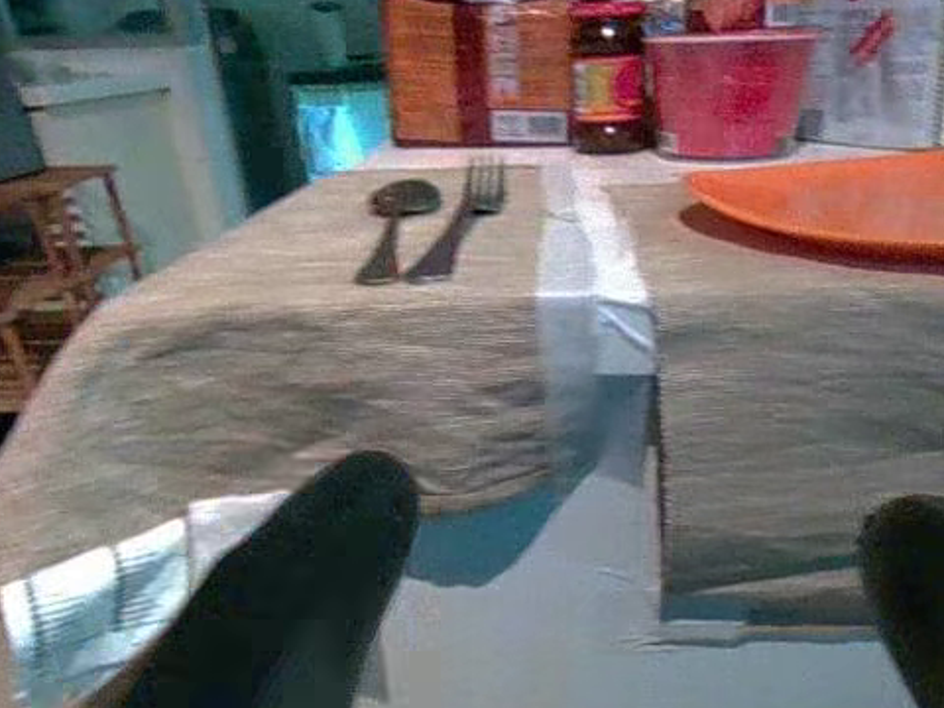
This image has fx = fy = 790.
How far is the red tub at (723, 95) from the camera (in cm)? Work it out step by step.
Actual size ≈ 10.9 cm
Endpoints: (655, 100), (802, 91)
Apparent size = sqrt((802 - 655)^2 + (100 - 91)^2) = 147 px
Distance = focal length * actual size / apparent size = 790 * 10.9 / 147 = 58.6 cm
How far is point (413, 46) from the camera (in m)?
0.680
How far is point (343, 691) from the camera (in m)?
0.079
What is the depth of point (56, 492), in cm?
32.6
